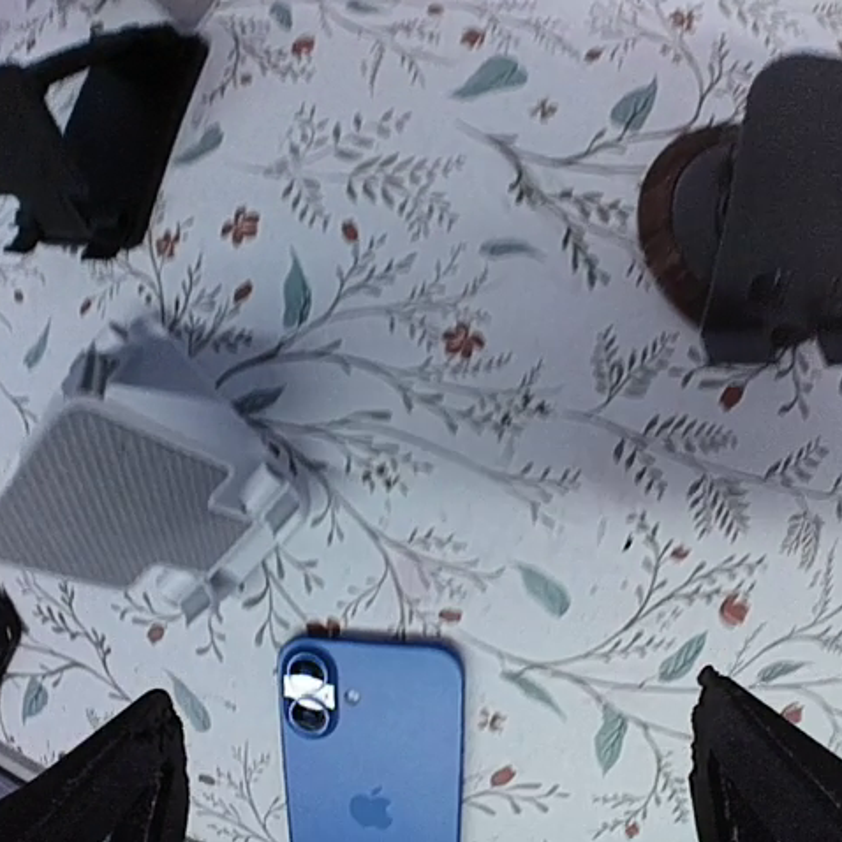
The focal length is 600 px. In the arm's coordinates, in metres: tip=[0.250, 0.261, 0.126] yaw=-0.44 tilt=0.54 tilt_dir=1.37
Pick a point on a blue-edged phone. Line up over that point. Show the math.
Blue-edged phone: at (370, 712)
Going straight down, the gripper lands at: (481, 591)
Offset right in the picture ≈ -0.042 m
Offset up in the picture ≈ -0.047 m
Picture right, in the arm's axes = (cos(yaw), sin(yaw)) = (cos(-0.44), sin(-0.44)) = (0.905, -0.426)
Picture up, in the arm's axes = (-sin(yaw), cos(yaw)) = (0.426, 0.905)
Move = offset right × picture right + offset up × picture up = -0.042 × (0.905, -0.426) + (-0.047) × (0.426, 0.905) = (-0.058, -0.025) m
New position = tip + move = (0.250, 0.261) + (-0.058, -0.025) = (0.192, 0.236) m
Distance to move = √((-0.058)² + (-0.025)²) = 0.063 m
Already lined up (within 0.02 m)? 0.063 ≥ 0.02, so no
